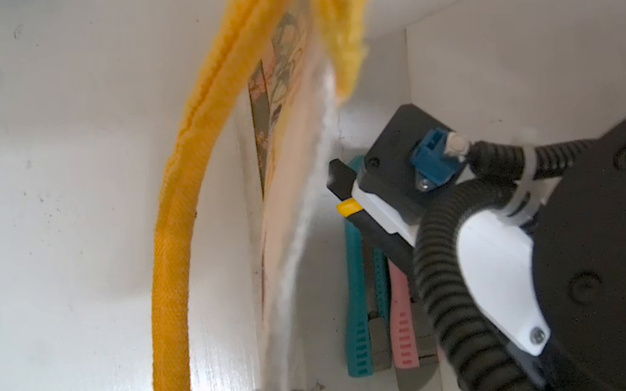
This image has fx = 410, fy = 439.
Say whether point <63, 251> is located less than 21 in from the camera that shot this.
yes
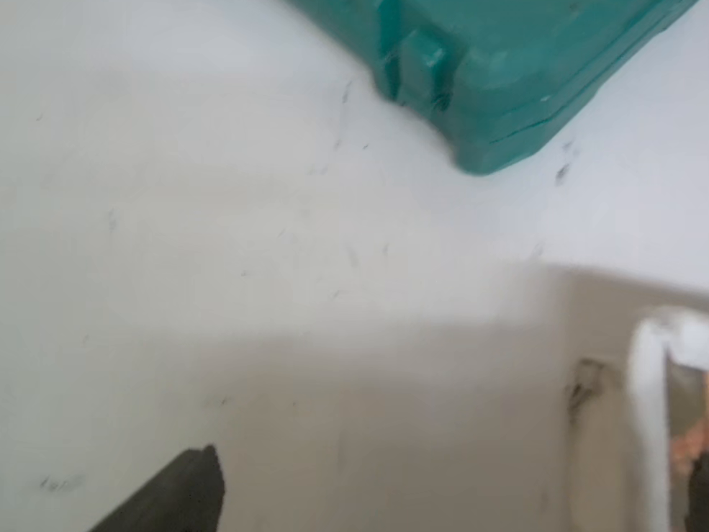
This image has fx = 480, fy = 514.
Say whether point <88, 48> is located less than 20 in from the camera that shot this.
yes
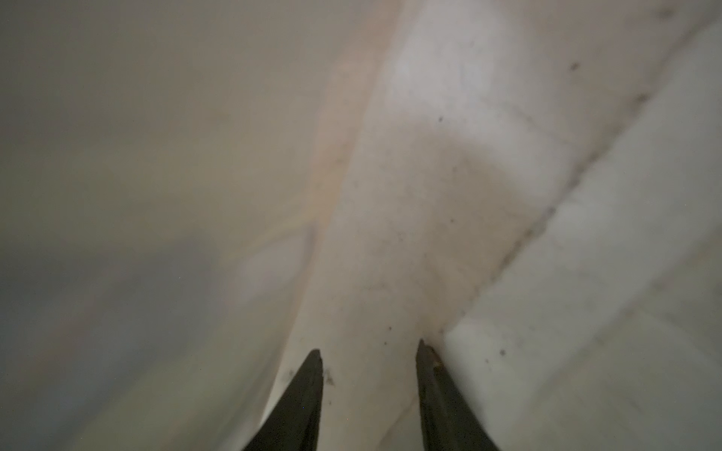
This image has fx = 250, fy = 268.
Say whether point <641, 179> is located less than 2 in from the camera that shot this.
no
